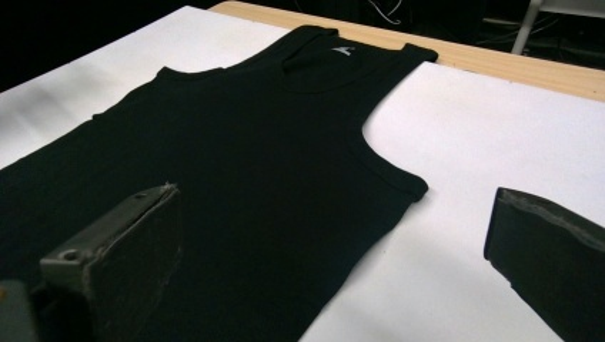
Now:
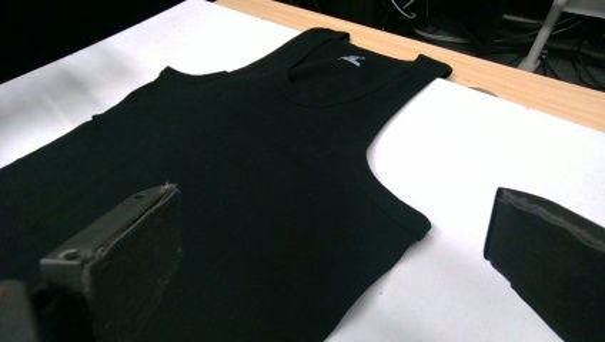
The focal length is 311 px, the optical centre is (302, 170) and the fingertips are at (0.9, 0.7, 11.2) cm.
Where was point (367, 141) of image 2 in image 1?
[362, 119]
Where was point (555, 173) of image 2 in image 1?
[544, 137]
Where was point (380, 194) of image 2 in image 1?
[377, 164]
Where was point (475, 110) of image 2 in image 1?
[463, 86]
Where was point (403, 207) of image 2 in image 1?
[399, 173]
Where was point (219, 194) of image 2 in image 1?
[219, 177]
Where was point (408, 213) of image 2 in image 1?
[405, 177]
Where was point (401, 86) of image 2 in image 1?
[391, 70]
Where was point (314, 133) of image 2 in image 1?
[310, 115]
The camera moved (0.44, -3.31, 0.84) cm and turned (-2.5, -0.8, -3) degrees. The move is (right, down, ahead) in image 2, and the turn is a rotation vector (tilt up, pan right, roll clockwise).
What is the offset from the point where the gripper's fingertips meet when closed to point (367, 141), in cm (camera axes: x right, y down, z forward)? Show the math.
Match in image 1: (362, 119)
Lens distortion: small
Without the rotation = (362, 119) rotated by (2.5, 0.8, 3) degrees = (370, 108)
Shift in y = 108 - 141 = -33 px
Pixels from centre = 108 - 170 = -62 px
Depth = (focal length * move down - pixels from centre * move ahead) / shift = (311 * (-3.31) - (-62) * 0.84) / (-33) = (-1029.41 - (-52.08)) / (-33) = -977.33 / (-33) = 29.6 cm
Right of the camera = (x - centre x) * depth / focal length = (367 - 302) * 29.6 / 311 = 6.2 cm
Down from the camera = (y - centre y) * depth / focal length = (141 - 170) * 29.6 / 311 = -2.8 cm
From the fingertips = (right, down, depth) - fingertips = (6.2, -2.8, 29.6) - (0.9, 0.7, 11.2) = (5.3, -3.5, 18.4) cm
Between the fingers? no
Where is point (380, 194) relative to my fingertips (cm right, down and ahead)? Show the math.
Match in image 1: (377, 164)
Lens distortion: small
Without the rotation = (377, 164) rotated by (2.5, 0.8, 3) degrees = (382, 154)
Shift in y = 154 - 194 = -40 px
Pixels from centre = 154 - 170 = -16 px
Depth = (focal length * move down - pixels from centre * move ahead) / shift = (311 * (-3.31) - (-16) * 0.84) / (-40) = (-1029.41 - (-13.44)) / (-40) = -1015.97 / (-40) = 25.4 cm
Right of the camera = (x - centre x) * depth / focal length = (380 - 302) * 25.4 / 311 = 6.4 cm
Down from the camera = (y - centre y) * depth / focal length = (194 - 170) * 25.4 / 311 = 2.0 cm
From the fingertips = (right, down, depth) - fingertips = (6.4, 2.0, 25.4) - (0.9, 0.7, 11.2) = (5.5, 1.3, 14.2) cm
Between the fingers? no
